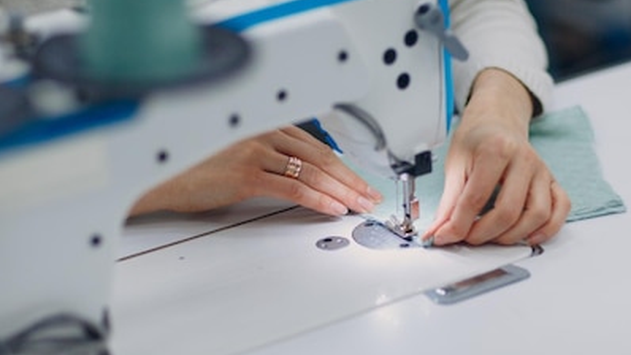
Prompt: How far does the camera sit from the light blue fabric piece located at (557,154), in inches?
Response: 70 in

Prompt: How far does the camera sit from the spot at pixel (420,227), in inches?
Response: 65 in

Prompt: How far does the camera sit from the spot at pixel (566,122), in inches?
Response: 72 in

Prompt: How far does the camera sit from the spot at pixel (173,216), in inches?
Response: 67 in

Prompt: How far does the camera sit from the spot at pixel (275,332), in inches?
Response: 60 in

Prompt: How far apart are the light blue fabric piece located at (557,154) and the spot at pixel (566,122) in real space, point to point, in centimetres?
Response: 6 cm

